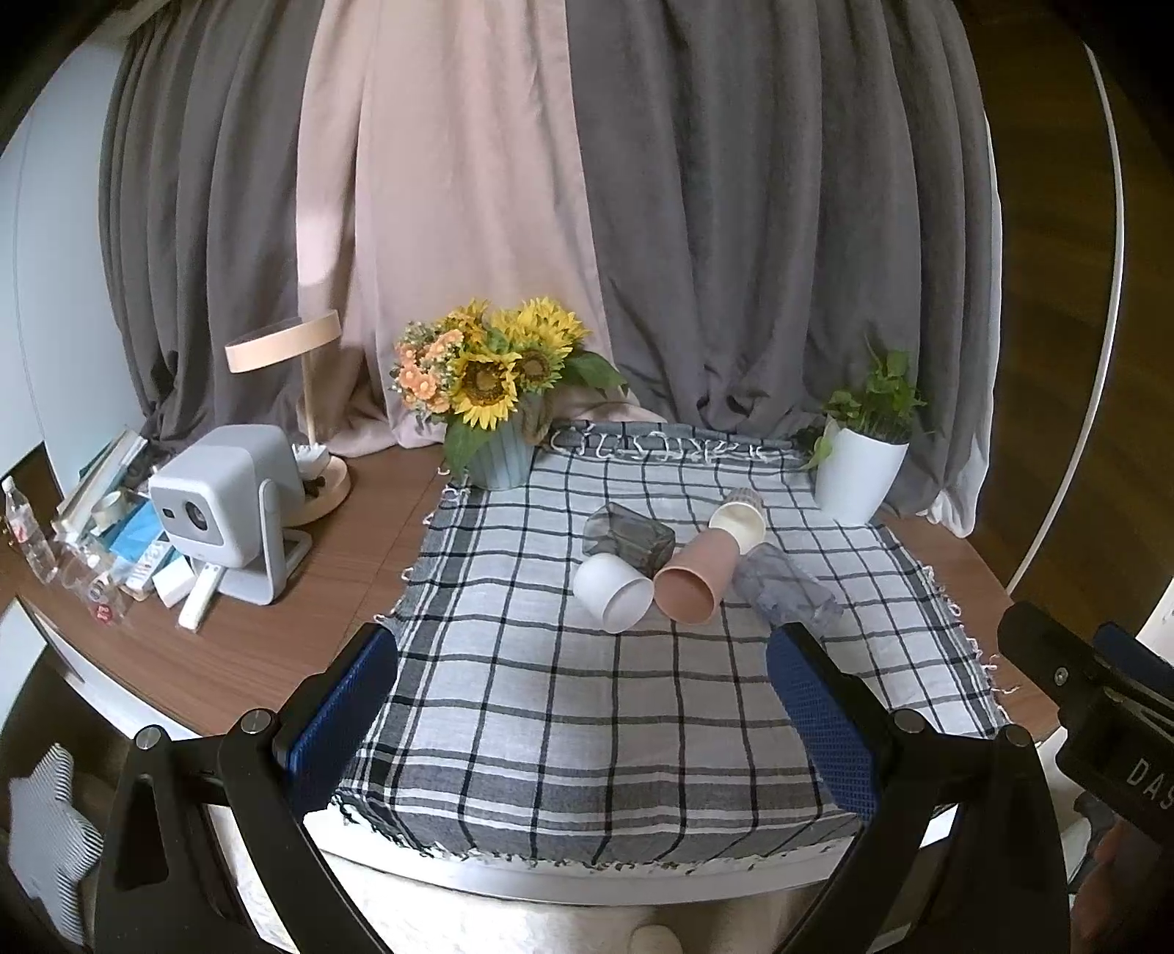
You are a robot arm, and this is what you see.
1. Suppose the lens faces south horizontally: is the white plant pot at pixel [859, 463] more to the west or east of the image centre?
West
2. Is it true that the projector at pixel [221, 507] is anywhere but the left half of the image?
No
3. The projector at pixel [221, 507] lands on which side, right or left, if the image is flipped side-to-side?
Right
4. Suppose a robot must pull the white plant pot at pixel [859, 463], not push it, so it ends up further off-centre in the image. Which side of the white plant pot at pixel [859, 463] should the gripper hold, left or right?
Right
5. If something struck the lamp at pixel [285, 345] on its left as seen in the photo, would the lamp at pixel [285, 345] move toward the edge or the middle of the frame?
The middle
